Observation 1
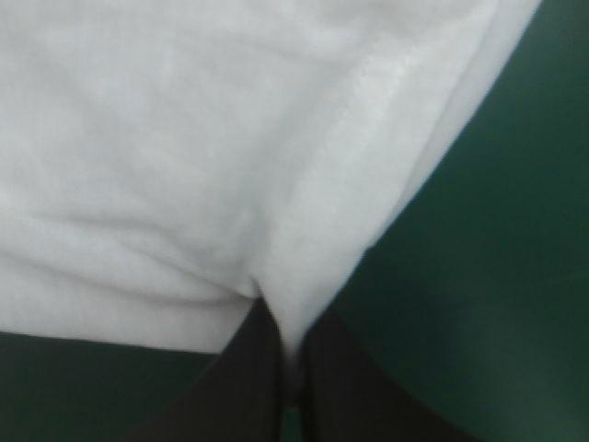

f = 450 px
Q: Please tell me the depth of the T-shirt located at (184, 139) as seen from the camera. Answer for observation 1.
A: I'd say 99 mm.
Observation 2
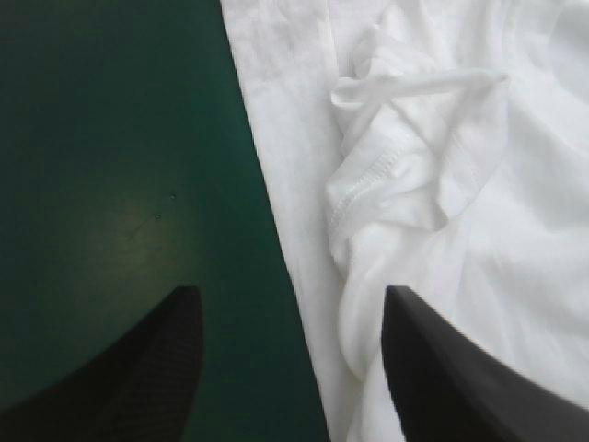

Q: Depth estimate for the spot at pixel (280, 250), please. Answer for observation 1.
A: 102 mm from the camera.
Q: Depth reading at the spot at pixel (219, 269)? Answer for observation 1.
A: Depth: 112 mm.
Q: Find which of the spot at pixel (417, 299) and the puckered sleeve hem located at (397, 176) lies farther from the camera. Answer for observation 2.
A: The puckered sleeve hem located at (397, 176) is more distant.
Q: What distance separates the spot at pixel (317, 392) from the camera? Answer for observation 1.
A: It's roughly 71 mm from the lens.
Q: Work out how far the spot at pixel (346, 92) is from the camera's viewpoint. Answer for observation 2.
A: Around 207 mm.
